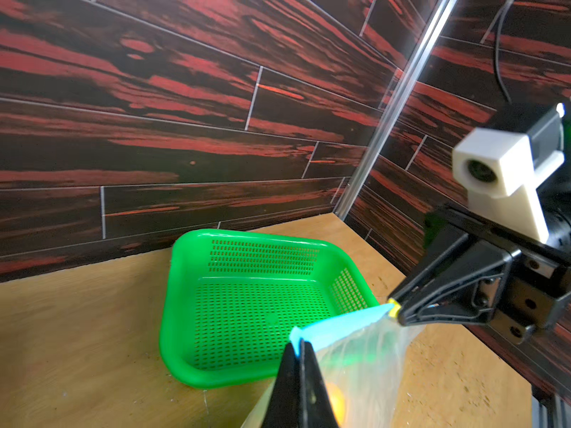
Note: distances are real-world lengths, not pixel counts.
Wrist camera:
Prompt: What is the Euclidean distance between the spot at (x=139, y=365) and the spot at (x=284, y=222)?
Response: 496 mm

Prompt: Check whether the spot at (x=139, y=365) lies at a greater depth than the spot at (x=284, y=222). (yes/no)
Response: no

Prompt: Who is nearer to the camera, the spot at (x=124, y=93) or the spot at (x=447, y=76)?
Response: the spot at (x=124, y=93)

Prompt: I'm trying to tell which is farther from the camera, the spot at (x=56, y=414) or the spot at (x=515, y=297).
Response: the spot at (x=56, y=414)

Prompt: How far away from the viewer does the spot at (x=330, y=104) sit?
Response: 600 mm

